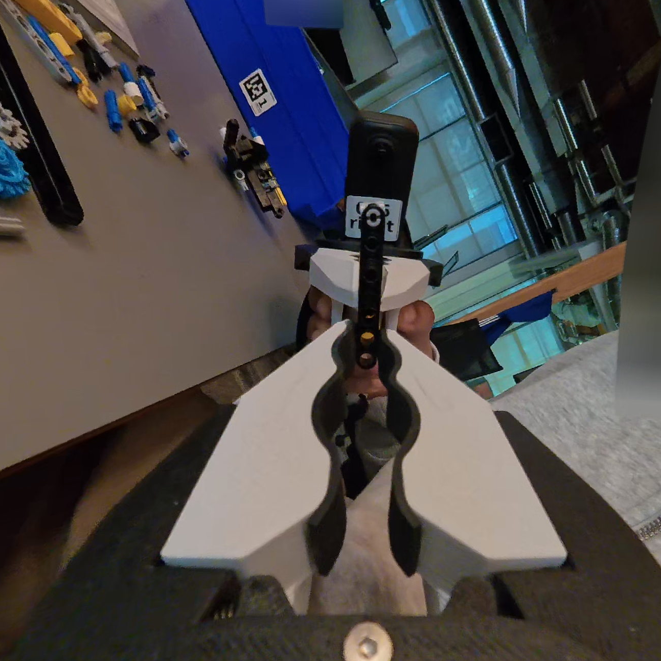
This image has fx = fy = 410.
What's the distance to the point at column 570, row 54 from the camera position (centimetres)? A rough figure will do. About 404 centimetres
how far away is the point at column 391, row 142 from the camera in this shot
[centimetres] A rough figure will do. About 28 centimetres
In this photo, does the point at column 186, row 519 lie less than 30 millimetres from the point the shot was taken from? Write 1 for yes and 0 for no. 0
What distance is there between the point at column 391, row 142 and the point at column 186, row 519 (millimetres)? About 266 millimetres
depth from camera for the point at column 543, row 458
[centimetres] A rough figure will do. About 8 centimetres
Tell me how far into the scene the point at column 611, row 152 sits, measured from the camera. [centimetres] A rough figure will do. About 376 centimetres
